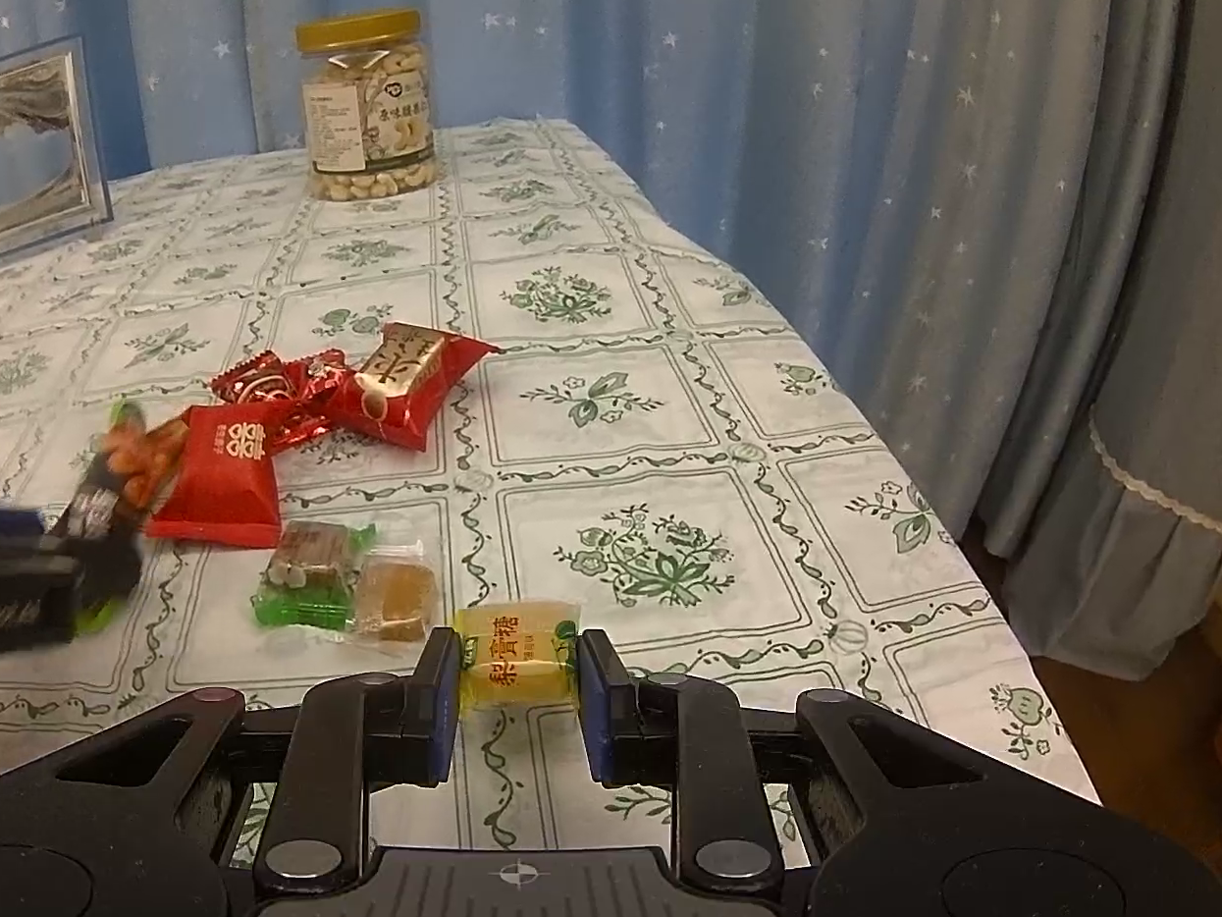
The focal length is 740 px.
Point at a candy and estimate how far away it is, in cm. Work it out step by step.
Pixel: (407, 379)
Endpoints: (368, 435), (442, 332)
Size in pixels = sqrt((442 - 368)^2 + (435 - 332)^2) = 127 px
Actual size: about 4.8 cm
Distance = focal length * actual size / size in pixels = 740 * 4.8 / 127 = 28.0 cm
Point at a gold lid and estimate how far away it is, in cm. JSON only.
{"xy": [385, 24], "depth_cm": 44.5}
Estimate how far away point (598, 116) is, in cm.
78.2
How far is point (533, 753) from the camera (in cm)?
17.1
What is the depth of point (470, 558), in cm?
22.6
